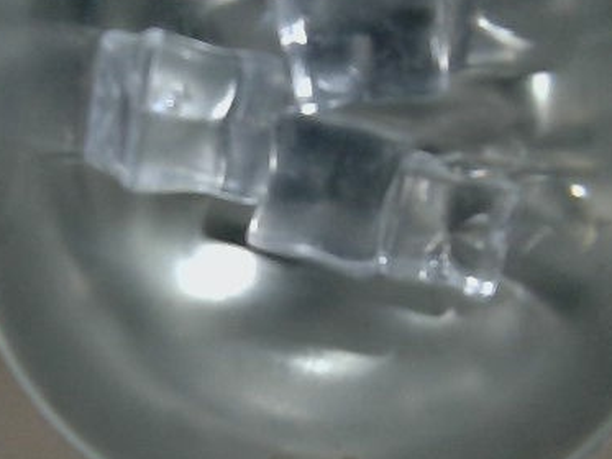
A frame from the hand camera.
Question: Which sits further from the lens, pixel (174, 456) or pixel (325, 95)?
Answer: pixel (325, 95)

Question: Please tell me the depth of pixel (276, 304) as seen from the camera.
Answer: 12 cm

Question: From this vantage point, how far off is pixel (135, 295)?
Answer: 12 cm

